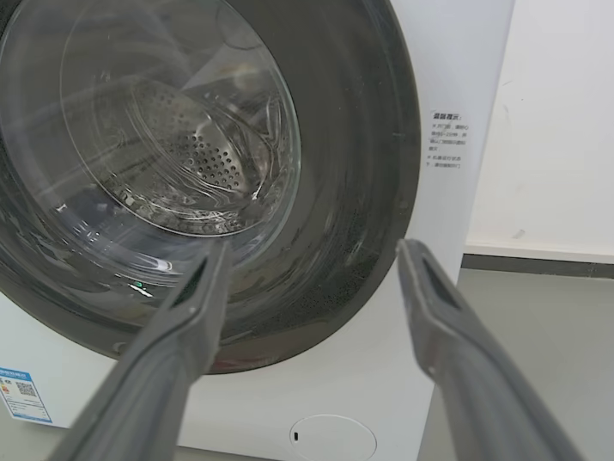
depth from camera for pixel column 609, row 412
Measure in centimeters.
About 67.1cm from the camera.

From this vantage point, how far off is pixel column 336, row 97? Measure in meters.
Approximately 0.317m.

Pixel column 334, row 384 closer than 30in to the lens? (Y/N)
Y

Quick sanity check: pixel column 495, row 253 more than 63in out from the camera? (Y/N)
N

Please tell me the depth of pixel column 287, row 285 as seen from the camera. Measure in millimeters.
410mm or so.

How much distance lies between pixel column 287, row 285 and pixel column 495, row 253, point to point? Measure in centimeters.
Just about 74.5cm.

